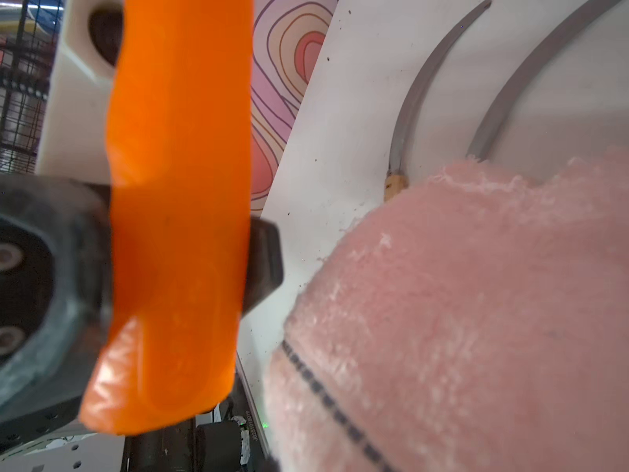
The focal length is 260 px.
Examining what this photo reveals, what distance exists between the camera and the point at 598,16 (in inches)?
6.47

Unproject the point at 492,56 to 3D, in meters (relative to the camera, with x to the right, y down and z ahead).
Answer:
(0.152, -0.142, 0.217)

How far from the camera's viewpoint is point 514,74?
0.20 metres

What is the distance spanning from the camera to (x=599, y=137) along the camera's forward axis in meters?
0.15

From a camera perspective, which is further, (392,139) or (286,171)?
(286,171)

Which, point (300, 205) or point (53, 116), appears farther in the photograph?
point (300, 205)

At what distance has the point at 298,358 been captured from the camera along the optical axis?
64 mm

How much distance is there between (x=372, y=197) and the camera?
29.7cm

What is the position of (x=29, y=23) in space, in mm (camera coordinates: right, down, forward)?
(-306, -214, 298)

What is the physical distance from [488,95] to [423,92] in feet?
0.24

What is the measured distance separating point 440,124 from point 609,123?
0.12m

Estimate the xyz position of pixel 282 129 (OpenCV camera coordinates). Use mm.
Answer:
(-70, -218, 588)

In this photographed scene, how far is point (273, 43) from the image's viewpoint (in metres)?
0.53

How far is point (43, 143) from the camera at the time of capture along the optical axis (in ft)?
0.35

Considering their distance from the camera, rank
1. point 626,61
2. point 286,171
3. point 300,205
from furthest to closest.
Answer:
point 286,171 > point 300,205 > point 626,61

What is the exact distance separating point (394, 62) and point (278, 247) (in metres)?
0.34

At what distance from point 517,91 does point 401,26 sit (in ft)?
0.65

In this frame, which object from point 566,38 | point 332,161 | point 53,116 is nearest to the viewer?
point 53,116

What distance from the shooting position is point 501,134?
0.20 m

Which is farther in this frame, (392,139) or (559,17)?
(392,139)

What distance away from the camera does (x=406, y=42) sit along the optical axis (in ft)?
1.02

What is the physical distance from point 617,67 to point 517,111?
0.05 meters

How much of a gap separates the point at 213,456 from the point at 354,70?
1.699 ft
